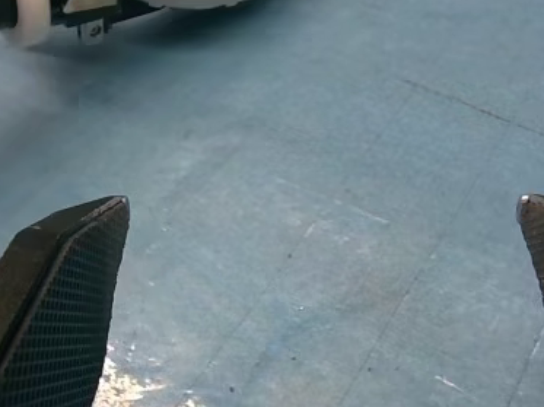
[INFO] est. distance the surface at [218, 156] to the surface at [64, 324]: 16.6 cm.
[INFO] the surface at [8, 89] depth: 29.5 cm.
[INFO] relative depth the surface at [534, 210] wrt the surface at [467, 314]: -6.5 cm.
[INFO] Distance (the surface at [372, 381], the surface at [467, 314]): 3.3 cm.
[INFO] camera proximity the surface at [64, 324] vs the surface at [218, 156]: The surface at [64, 324].
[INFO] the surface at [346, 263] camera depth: 18.6 cm.
